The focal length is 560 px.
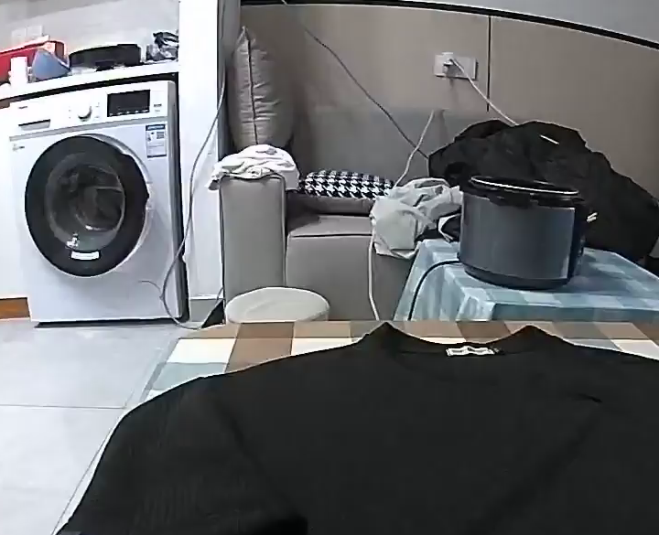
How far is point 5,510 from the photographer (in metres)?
1.12

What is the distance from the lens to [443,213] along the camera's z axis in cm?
192.2

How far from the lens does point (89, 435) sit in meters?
1.47

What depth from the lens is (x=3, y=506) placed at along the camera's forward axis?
1.13 meters

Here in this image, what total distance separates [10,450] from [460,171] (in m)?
1.86

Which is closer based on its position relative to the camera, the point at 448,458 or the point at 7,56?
the point at 448,458

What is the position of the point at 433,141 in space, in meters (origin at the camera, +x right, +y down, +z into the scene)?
(0.506, -0.638, 2.741)

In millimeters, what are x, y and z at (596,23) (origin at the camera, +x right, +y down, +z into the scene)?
(1424, -1410, 2666)

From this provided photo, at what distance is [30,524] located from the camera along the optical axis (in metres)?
1.08

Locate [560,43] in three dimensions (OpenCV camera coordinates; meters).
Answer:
(1.192, -1.238, 2.667)

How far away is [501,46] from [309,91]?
1001mm

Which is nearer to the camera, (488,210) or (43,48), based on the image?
(488,210)

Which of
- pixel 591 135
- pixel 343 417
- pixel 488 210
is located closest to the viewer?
pixel 343 417

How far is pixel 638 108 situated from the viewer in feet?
8.92

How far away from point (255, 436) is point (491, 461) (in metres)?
0.22

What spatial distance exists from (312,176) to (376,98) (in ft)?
1.89

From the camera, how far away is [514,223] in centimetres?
130.1

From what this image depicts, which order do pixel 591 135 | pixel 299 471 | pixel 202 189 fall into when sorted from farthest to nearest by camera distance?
pixel 591 135
pixel 202 189
pixel 299 471

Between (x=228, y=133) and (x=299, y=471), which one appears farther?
(x=228, y=133)

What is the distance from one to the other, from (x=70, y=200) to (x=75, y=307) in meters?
0.46

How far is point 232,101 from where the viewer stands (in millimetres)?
2265

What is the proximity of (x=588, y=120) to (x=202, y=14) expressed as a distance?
6.503 feet

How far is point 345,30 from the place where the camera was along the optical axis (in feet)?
8.75
